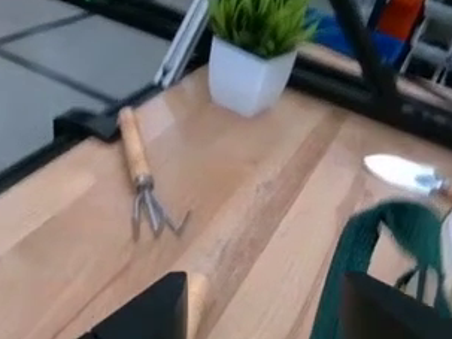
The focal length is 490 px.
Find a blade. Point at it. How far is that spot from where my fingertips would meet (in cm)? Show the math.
Where the fingertips would meet: pixel (263, 293), depth ≈ 10.9 cm
Blade: pixel (403, 173), depth ≈ 47.0 cm
Ahead = object depth − fingertip depth = 47.0 − 10.9 = 36.1 cm
Right of the fingertips ≈ 17.0 cm
Down from the fingertips ≈ -5.3 cm
Total distance = √(ahead² + right² + down²) = √(36.1² + 17.0² + (-5.3)²) = 40.3 cm
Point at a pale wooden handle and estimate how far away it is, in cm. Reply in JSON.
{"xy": [199, 284], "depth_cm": 30.0}
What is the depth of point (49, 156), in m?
0.399
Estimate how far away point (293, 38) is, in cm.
45.4
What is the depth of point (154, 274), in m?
0.320
